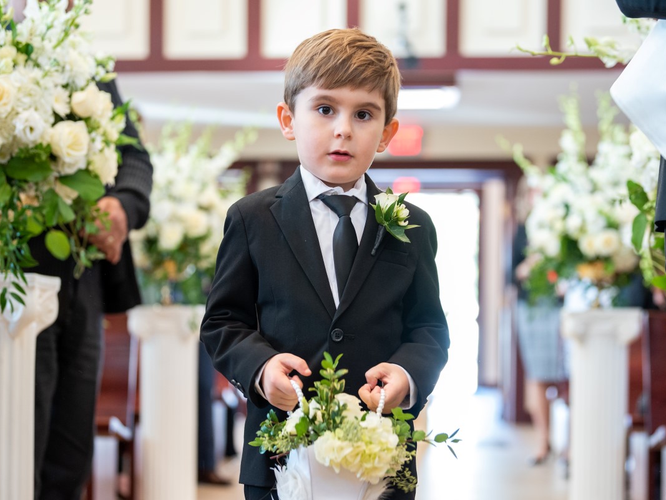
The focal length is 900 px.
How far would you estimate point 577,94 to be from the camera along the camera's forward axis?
8454mm

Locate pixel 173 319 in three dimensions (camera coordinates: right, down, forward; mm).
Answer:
(-794, 346, 4497)

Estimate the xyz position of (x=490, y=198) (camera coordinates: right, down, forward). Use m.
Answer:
(2.27, -0.74, 13.02)

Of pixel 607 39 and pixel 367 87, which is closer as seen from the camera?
pixel 367 87

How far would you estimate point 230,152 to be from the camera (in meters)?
5.24

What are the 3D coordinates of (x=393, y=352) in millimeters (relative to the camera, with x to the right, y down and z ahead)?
(109, 184, 1621)

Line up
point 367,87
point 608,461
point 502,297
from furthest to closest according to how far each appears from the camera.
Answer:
1. point 502,297
2. point 608,461
3. point 367,87

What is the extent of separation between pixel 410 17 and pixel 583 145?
317cm

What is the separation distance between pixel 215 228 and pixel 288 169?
5.35 metres

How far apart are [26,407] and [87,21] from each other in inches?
248

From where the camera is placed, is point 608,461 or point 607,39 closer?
point 607,39

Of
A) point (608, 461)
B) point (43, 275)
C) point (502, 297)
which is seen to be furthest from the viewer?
point (502, 297)

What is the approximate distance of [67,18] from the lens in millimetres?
2344

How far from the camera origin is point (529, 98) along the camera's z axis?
8.64 meters

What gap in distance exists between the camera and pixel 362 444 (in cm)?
132

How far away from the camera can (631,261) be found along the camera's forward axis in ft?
15.1

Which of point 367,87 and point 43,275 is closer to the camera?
point 367,87

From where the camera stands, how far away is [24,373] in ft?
7.48

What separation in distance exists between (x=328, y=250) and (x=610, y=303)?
11.6 feet

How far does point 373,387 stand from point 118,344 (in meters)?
3.42

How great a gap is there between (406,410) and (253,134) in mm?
3602

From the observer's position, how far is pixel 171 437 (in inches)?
171

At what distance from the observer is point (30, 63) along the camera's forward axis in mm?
2312
